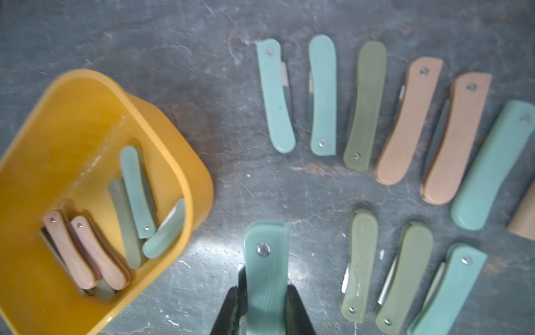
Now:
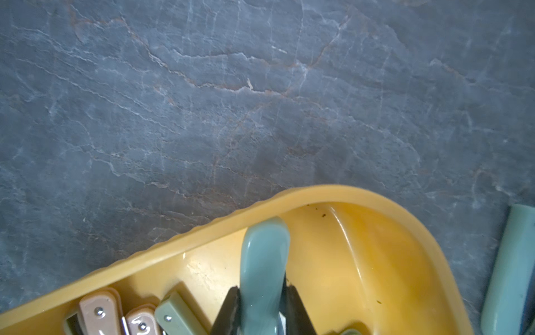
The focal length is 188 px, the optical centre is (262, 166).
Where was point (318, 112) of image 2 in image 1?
[125, 58]
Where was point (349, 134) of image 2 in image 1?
[146, 60]
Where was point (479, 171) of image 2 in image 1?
[230, 37]
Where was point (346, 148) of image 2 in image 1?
[148, 70]
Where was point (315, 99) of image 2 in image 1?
[121, 50]
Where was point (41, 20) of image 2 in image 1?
out of view
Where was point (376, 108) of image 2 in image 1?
[154, 35]
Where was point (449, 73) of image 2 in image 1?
out of view
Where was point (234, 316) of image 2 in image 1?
on the gripper
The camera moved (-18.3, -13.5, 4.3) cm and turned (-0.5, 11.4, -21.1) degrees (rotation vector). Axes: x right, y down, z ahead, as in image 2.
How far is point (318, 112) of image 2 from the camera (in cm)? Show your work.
Match in image 1: (125, 58)
Lens distortion: small, but non-square pixels can throw off triangulation
Depth by eye: about 13.9 cm
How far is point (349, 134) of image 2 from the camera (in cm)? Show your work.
Match in image 1: (146, 60)
Lens distortion: small, but non-square pixels can throw off triangulation
Depth by eye: about 14.0 cm
